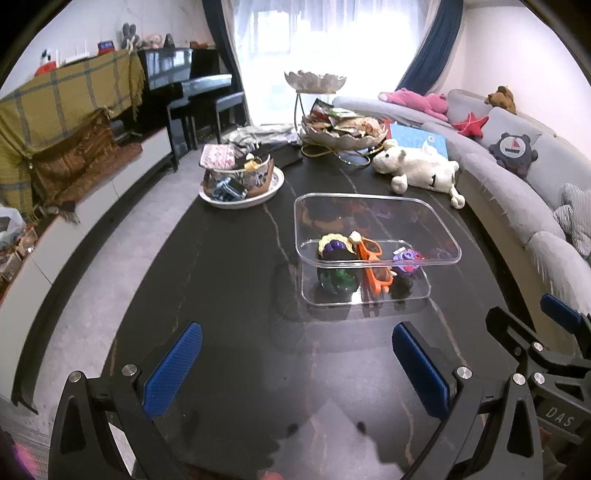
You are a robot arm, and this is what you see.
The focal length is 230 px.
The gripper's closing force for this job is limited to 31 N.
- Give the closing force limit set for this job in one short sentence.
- The closing force limit is 31 N.
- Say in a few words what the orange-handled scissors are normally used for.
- Cutting paper or similar materials.
- Okay, the spot at pixel [307, 396] versus the green toy at [338, 279]: which one's closer to the camera? Answer in a sentence.
- Comparing the spot at pixel [307, 396] and the green toy at [338, 279], the smaller distance from the camera belongs to the spot at pixel [307, 396].
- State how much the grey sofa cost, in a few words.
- Can't tell from the photo.
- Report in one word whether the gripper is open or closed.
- Open
